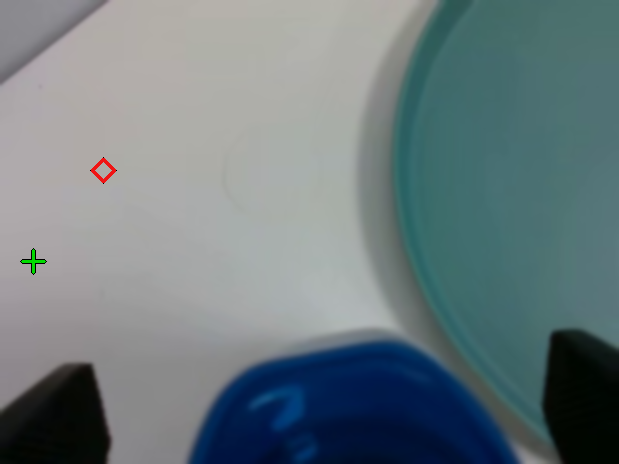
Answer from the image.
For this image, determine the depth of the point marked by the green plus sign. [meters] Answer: 0.178 metres
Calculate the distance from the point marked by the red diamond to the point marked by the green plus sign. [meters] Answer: 0.034 metres
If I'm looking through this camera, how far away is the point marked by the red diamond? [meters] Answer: 0.184 metres
